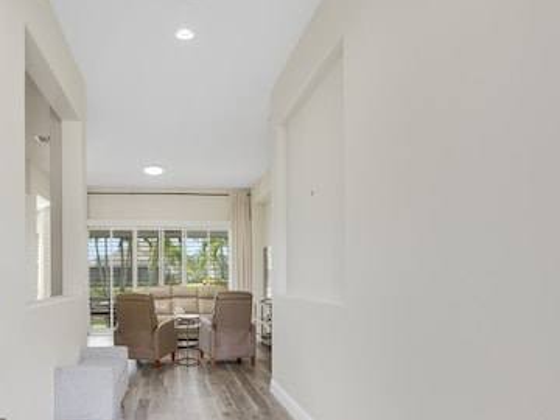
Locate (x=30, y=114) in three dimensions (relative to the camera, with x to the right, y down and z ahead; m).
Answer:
(-2.18, -0.83, 3.99)

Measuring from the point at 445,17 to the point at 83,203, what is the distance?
3.19 metres

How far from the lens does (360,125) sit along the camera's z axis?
2.64 meters

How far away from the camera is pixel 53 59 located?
3.12 meters

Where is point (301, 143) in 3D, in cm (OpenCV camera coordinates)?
(15, -52, 407)

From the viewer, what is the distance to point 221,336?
223 inches

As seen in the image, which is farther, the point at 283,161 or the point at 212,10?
the point at 283,161

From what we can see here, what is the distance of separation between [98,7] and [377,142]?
2024 millimetres

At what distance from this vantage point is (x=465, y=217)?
1.73 m

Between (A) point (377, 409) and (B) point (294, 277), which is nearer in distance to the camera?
(A) point (377, 409)

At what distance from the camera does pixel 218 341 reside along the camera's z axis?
566 centimetres

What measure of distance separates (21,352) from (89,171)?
5.57 meters

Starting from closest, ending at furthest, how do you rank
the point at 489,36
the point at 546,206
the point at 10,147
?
1. the point at 546,206
2. the point at 489,36
3. the point at 10,147

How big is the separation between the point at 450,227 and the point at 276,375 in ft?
9.63

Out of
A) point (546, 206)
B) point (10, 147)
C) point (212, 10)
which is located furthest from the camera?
point (212, 10)

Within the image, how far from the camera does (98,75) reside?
4.08 m

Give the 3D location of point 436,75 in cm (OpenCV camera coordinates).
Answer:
(57, -49, 197)

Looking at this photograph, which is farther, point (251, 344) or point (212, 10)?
point (251, 344)

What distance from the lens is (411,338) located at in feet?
6.57

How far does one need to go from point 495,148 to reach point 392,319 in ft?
2.91

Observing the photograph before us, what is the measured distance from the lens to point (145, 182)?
8.36 metres

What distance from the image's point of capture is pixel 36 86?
336cm

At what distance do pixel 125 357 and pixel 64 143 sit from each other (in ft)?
6.38
